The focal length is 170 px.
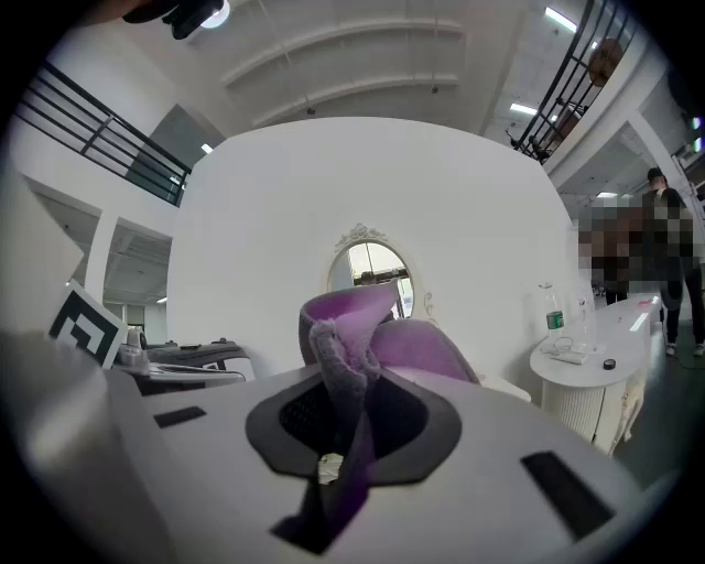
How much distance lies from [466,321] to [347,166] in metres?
1.197

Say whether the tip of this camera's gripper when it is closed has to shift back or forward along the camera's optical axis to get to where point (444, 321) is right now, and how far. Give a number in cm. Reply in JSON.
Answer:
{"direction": "forward", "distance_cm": 64.9}

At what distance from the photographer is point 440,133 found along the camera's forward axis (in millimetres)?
976

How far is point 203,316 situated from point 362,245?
4.540ft

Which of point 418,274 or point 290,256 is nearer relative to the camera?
point 418,274

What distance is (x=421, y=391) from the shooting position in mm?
67

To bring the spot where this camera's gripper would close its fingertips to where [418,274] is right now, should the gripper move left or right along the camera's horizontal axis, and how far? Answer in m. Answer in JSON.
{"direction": "right", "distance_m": 0.323}

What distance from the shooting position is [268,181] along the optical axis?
1.152 metres

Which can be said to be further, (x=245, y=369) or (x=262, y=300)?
(x=262, y=300)

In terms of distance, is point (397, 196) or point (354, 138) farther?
point (354, 138)

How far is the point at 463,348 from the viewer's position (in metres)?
0.716

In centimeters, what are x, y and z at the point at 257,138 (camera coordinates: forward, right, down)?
(136.3, -109.4, -157.1)

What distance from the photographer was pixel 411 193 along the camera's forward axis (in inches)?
35.60

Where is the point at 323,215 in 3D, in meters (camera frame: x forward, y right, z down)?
(0.978, -0.199, -0.394)

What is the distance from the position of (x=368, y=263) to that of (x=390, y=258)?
0.125 m

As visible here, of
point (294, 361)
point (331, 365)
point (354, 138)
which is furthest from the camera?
point (354, 138)

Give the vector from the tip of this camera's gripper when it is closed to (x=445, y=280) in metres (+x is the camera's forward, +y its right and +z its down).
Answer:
(0.683, 0.464, -0.048)

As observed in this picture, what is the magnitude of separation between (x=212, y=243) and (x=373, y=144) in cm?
154.2

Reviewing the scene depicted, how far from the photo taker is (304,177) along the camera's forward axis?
42.47 inches

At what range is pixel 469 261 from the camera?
0.785 metres

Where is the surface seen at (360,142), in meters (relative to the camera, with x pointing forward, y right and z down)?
(1.060, 0.039, -1.040)

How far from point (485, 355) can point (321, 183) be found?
1425 mm

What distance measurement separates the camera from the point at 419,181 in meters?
0.913

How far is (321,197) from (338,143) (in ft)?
1.808

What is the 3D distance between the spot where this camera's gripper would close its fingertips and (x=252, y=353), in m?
1.156

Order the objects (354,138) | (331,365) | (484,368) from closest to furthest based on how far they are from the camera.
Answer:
(331,365)
(484,368)
(354,138)

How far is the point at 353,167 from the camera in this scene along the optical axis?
3.326 feet
